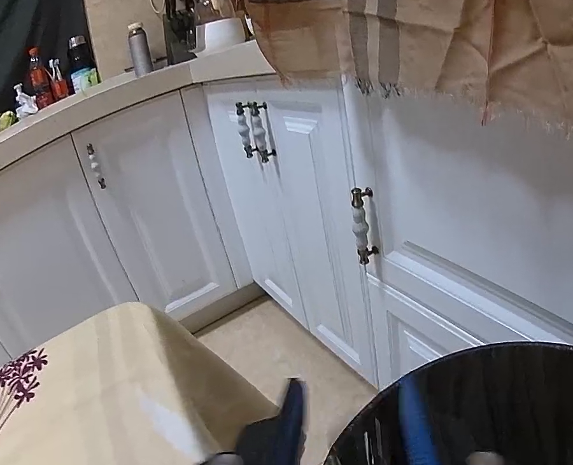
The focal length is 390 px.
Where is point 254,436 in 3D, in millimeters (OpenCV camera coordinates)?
(-9, 50, 87)

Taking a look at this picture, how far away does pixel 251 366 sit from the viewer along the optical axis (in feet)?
3.437

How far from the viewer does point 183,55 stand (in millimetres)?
1184

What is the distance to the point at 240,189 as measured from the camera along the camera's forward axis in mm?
985

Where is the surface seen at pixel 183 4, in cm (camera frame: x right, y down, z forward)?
(-37.7, -78.3, 113.8)

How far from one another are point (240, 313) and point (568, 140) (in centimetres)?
112.8

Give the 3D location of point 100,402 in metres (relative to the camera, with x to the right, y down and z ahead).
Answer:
(-0.117, 0.097, 0.202)

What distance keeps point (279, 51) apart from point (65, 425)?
1.292 feet

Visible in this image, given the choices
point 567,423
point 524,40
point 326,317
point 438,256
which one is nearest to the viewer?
point 524,40

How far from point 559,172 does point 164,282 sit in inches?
40.47

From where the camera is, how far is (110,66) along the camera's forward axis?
1.270 m

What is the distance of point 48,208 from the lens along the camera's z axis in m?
0.848

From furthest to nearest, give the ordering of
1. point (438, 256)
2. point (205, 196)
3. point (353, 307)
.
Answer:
point (205, 196), point (353, 307), point (438, 256)

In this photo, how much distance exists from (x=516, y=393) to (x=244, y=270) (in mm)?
1011

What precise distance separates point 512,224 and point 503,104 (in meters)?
0.150

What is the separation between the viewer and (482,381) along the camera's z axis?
0.846 feet

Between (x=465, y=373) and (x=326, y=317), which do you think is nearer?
(x=465, y=373)

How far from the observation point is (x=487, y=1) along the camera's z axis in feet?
0.681

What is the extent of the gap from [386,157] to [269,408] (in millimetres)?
327

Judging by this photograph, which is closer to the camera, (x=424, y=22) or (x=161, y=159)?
(x=424, y=22)

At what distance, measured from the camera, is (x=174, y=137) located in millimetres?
967

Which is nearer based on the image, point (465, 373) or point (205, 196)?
point (465, 373)

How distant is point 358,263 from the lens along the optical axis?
0.626m
